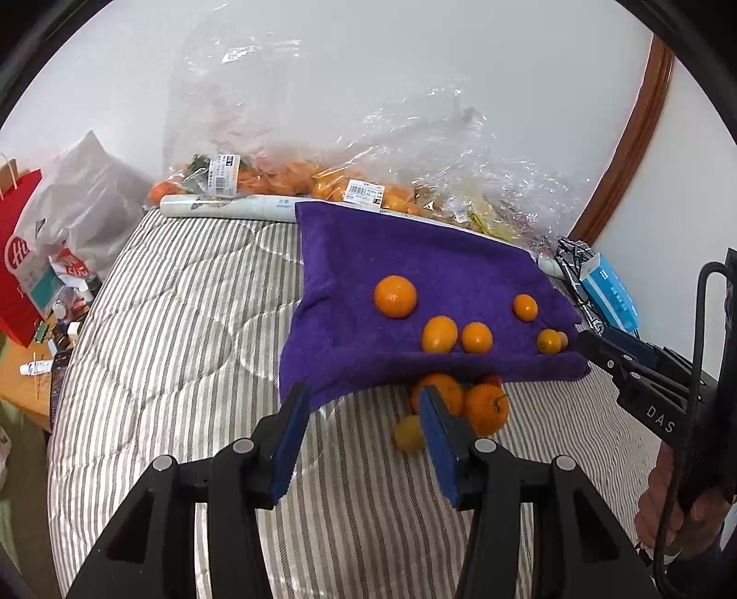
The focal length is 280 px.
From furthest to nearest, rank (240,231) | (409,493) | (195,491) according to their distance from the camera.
(240,231)
(409,493)
(195,491)

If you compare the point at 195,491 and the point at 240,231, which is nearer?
the point at 195,491

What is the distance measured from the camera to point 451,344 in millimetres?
242

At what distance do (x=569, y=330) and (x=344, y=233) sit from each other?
0.32 m

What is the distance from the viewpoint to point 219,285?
253 mm

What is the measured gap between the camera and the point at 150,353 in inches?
7.45

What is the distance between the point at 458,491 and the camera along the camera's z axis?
64 mm

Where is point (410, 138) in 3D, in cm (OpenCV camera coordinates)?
(7.1, -28.3, 37.2)

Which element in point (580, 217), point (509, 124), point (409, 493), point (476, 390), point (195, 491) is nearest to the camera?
point (195, 491)

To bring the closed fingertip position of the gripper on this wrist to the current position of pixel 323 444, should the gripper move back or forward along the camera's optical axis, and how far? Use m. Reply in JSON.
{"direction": "forward", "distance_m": 0.057}

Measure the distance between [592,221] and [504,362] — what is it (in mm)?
675

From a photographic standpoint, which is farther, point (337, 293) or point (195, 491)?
point (337, 293)

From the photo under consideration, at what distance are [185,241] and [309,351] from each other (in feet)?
0.73

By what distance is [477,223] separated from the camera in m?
0.40

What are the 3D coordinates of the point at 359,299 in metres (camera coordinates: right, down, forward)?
(-0.005, -0.020, 0.276)

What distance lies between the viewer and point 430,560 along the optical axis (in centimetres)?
14.3

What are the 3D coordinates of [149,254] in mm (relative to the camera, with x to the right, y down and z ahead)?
(-249, -76, 253)

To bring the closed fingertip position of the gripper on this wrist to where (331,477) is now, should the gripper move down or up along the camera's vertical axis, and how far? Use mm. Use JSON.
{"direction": "down", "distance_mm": 73}

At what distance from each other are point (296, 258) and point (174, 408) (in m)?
0.20

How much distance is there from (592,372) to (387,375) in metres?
0.34

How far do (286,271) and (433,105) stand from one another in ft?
1.06

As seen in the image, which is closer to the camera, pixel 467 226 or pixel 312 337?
pixel 312 337

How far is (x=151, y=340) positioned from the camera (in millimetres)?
196

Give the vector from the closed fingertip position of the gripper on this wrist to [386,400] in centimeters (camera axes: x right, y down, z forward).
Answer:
(1.8, 3.0, 9.2)

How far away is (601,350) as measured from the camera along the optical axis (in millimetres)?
141

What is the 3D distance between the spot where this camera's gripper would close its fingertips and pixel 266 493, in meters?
0.07

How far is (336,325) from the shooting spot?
214mm
